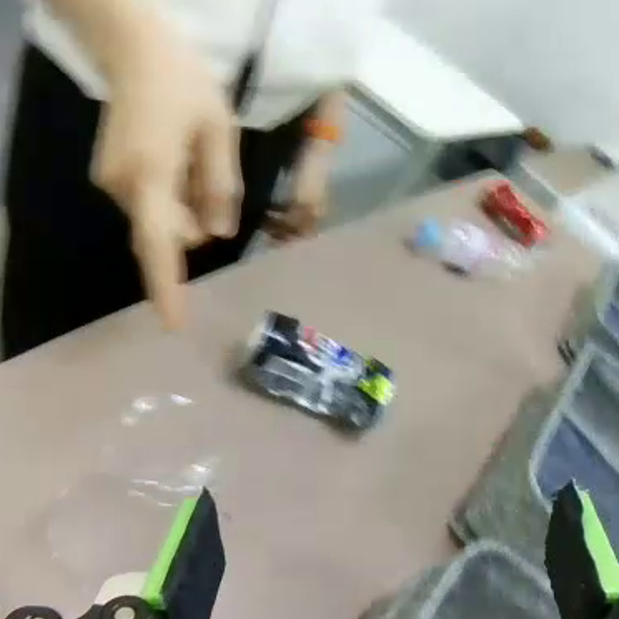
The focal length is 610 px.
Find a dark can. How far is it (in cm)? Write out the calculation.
Location: (315, 370)
Opposite edges: (250, 343), (383, 409)
Apparent size = √((383 − 250)² + (409 − 343)²) = 148 px
Physical size ≈ 10.7 cm
Distance = focal length × physical size / apparent size = 610 × 10.7 / 148 = 44.1 cm
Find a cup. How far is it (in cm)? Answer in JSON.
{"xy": [130, 498], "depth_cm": 34.0}
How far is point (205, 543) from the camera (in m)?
0.123
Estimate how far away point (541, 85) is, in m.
3.152
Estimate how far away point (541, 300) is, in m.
0.780
